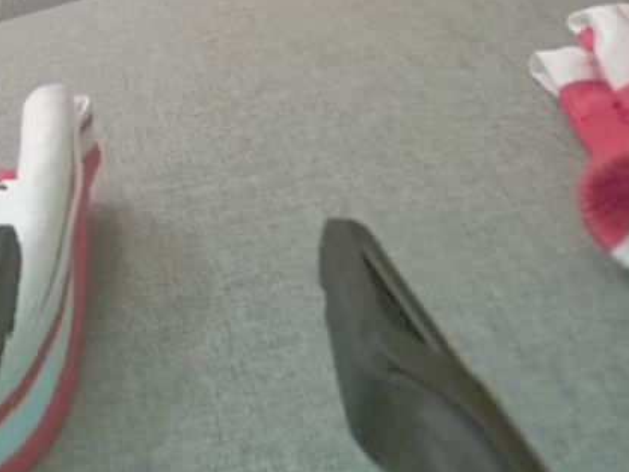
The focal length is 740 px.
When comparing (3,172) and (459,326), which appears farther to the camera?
(3,172)

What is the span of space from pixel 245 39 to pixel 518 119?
106mm

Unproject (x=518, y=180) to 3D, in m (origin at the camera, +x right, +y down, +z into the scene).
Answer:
(0.051, -0.015, 0.204)

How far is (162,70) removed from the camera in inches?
10.49

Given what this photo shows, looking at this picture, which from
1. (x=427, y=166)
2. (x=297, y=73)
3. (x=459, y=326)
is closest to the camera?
(x=459, y=326)

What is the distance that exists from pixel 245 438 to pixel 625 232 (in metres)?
0.092

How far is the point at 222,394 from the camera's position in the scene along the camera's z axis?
0.530 feet

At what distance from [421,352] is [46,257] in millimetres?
88

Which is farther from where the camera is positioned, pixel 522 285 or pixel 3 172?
pixel 3 172

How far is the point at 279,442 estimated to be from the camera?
6.04 inches

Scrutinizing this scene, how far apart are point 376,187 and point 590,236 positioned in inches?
2.02

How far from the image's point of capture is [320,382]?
0.534 ft

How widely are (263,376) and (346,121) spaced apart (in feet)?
0.309

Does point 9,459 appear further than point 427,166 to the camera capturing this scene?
No

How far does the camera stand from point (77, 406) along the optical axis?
0.160 meters

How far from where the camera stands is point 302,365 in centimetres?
16.5

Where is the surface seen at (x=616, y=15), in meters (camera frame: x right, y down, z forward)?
(0.081, -0.061, 0.220)

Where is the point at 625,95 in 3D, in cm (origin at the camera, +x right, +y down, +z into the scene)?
(7.8, -3.6, 20.8)

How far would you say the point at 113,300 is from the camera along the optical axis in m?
0.182

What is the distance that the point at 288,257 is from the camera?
189 millimetres

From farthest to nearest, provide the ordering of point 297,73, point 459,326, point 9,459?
point 297,73, point 459,326, point 9,459

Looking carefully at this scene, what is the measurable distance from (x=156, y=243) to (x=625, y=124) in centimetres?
12.3

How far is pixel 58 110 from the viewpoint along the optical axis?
166mm
